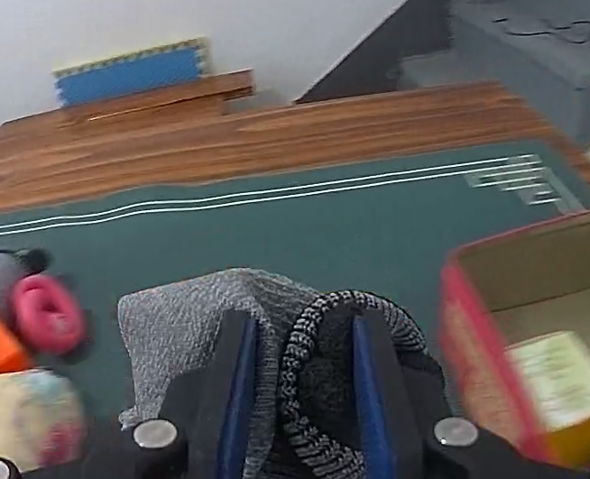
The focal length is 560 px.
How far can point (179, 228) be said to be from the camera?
0.468m

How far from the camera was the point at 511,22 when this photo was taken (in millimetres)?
1616

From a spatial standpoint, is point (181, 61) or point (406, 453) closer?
point (406, 453)

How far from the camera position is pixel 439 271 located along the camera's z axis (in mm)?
373

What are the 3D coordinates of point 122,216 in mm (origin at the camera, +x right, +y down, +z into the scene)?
(-161, -20, 499)

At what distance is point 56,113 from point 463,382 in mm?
1955

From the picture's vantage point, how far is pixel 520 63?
1464 mm

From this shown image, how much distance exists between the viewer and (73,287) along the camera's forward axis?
414mm

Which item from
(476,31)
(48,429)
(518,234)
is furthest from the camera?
(476,31)

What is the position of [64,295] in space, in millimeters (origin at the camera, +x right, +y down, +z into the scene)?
(-161, 42, 364)

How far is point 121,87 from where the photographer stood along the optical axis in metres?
1.906

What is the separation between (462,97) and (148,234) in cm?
40.8

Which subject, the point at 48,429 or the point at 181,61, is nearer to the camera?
the point at 48,429

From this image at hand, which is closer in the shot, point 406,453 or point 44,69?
point 406,453

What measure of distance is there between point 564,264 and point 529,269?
0.085 feet

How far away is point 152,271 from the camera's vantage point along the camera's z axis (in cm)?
41.8

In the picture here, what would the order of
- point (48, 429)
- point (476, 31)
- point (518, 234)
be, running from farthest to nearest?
point (476, 31)
point (518, 234)
point (48, 429)

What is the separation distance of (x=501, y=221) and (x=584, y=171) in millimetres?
125

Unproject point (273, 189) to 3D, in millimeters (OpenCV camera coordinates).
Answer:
(-19, -45, 505)

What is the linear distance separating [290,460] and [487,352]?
148 millimetres

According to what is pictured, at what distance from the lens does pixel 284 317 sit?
0.410 ft

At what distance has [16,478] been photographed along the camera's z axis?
0.226 ft
